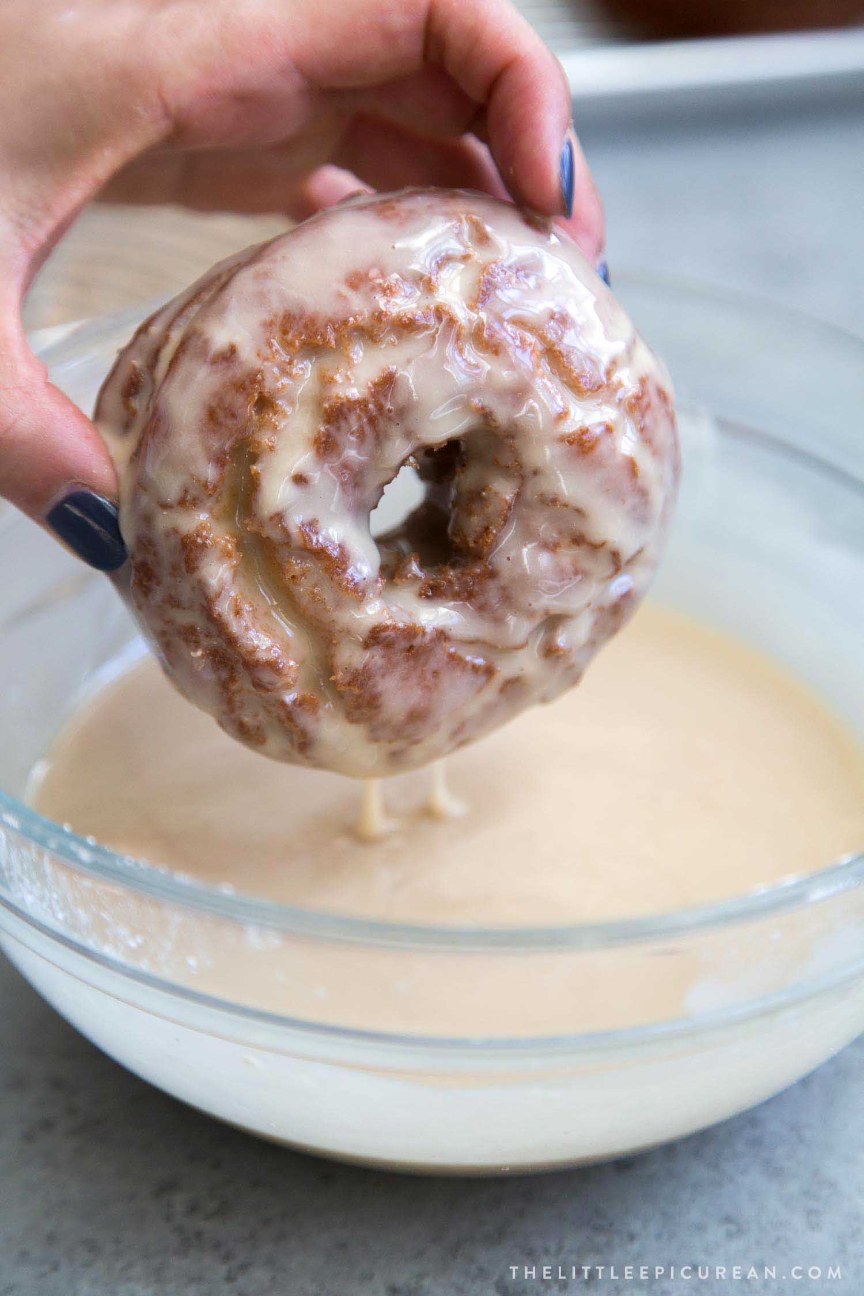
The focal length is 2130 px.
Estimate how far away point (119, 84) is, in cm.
33.0
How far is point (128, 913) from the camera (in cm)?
28.2
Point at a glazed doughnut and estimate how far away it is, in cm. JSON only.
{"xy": [324, 448], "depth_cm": 29.6}
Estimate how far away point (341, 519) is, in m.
0.299
